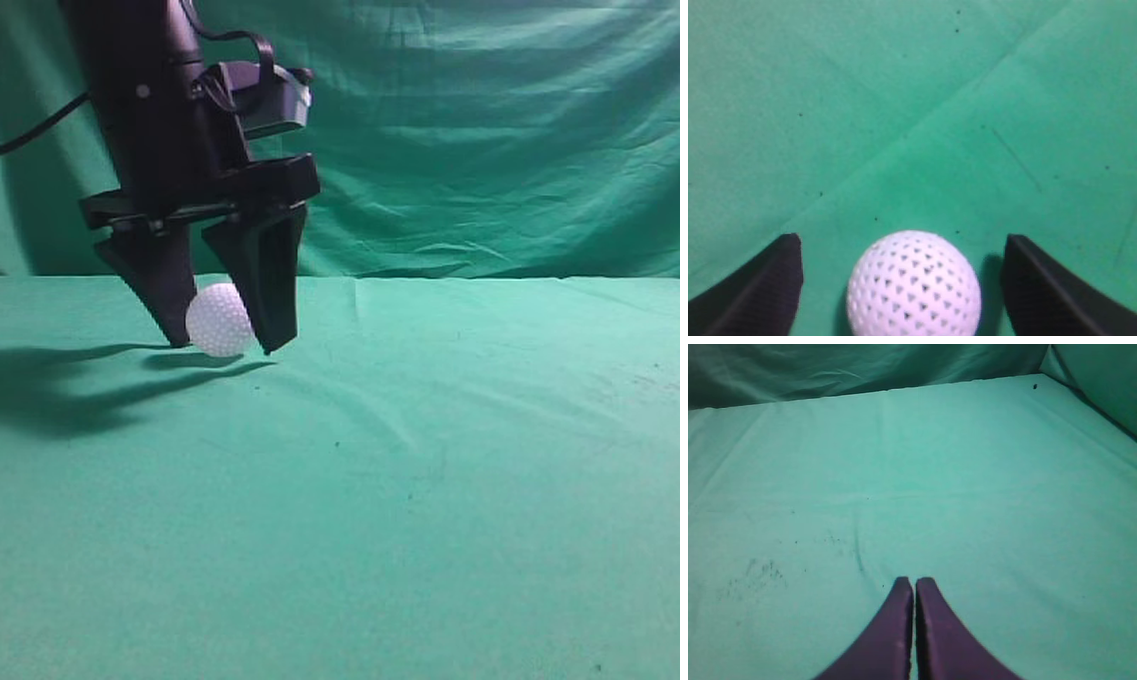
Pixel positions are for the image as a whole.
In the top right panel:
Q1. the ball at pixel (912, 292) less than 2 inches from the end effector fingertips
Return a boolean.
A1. True

